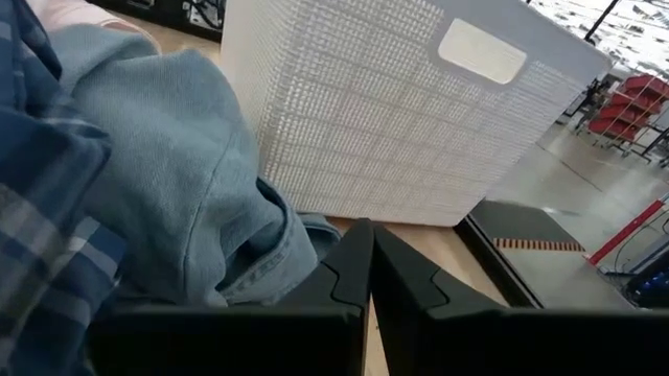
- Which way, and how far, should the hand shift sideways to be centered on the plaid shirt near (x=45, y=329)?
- 3.7 inches to the left
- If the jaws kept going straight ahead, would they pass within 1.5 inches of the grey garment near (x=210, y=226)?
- nope
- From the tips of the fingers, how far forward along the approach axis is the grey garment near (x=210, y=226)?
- 1.5 inches
